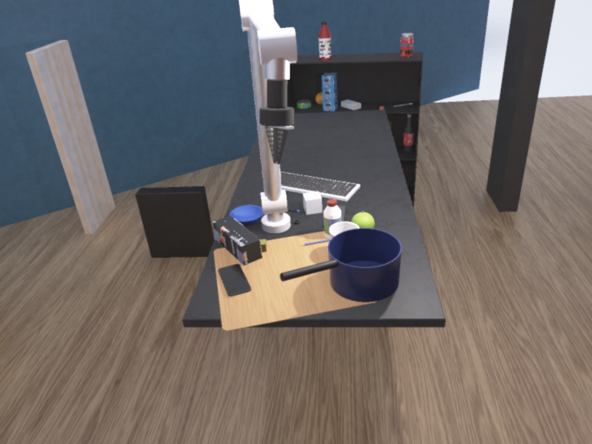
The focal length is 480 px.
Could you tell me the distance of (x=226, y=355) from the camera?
2391mm

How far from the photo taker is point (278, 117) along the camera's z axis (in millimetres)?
1118

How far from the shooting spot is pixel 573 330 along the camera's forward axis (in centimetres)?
238.5

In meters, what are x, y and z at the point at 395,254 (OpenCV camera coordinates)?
(0.281, 0.091, 1.371)

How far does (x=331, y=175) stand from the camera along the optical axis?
2.024m

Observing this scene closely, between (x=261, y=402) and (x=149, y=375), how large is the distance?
0.578 metres

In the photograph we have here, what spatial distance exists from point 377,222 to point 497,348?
3.677 feet

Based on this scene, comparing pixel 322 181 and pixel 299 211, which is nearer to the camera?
pixel 299 211

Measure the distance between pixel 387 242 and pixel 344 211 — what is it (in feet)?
1.175

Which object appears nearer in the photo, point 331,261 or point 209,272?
point 331,261

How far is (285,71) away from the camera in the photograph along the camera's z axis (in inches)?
43.54

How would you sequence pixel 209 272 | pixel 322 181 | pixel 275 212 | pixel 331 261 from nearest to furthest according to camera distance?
pixel 331 261 < pixel 209 272 < pixel 275 212 < pixel 322 181

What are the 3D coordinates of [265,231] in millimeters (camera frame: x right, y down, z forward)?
(-102, 31, 1647)

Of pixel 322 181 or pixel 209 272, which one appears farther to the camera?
pixel 322 181

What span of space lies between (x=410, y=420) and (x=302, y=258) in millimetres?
979

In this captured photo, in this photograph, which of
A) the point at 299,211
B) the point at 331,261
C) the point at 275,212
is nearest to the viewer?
the point at 331,261

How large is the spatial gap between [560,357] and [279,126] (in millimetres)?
1883

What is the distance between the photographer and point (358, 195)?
1.843 meters

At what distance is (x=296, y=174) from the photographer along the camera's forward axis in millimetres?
2021

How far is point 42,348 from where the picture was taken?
2521mm

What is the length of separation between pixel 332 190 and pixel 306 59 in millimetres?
1269

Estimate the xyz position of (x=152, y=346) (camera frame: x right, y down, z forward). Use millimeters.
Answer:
(-738, 640, 2482)

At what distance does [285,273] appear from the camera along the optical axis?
3.907 feet
